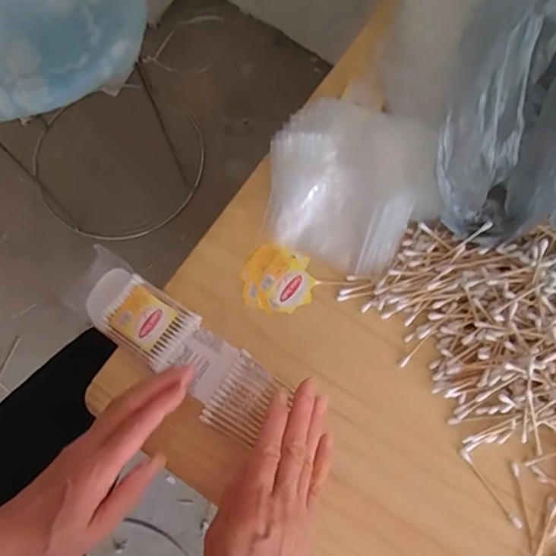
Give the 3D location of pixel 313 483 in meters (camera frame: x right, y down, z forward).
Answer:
(0.026, 0.151, 0.372)

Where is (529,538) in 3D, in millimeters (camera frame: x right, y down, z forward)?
(198, 205, 397)

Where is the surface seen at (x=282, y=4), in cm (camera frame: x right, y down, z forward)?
(0.9, -59.6, 109.9)

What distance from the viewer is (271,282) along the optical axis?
17.61 inches

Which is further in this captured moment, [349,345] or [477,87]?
[349,345]

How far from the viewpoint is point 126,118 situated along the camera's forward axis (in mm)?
1009

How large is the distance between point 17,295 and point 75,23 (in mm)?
531

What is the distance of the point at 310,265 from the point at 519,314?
7.16 inches

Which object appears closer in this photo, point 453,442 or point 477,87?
point 477,87

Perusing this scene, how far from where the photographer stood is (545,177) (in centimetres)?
38.4

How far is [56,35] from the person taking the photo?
23.59 inches

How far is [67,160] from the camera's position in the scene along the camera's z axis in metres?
0.98

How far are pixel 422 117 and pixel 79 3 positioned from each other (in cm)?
44.3

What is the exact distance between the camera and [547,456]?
0.41 metres

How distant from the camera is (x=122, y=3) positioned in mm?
597

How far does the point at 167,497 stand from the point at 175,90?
773 mm

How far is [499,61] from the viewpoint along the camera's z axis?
0.33 m

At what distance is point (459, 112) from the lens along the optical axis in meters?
0.35

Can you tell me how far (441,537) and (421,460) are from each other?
0.190ft

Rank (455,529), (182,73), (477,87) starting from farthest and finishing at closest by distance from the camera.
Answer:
(182,73) > (455,529) > (477,87)

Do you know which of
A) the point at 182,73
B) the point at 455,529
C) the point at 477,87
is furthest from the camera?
the point at 182,73

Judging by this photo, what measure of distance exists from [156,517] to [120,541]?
6.5 cm
